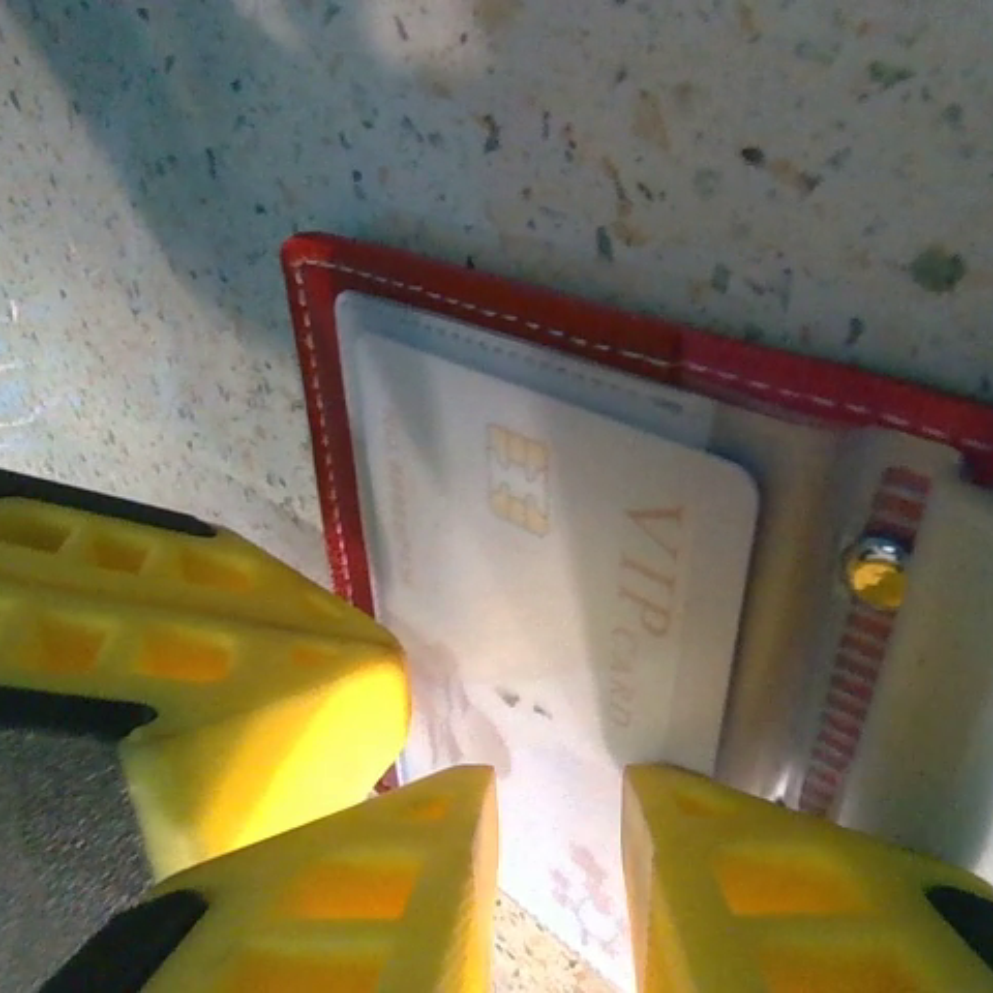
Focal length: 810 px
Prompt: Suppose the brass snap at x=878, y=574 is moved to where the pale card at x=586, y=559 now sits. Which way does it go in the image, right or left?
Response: left

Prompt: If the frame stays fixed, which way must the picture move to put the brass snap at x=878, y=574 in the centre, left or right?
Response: left

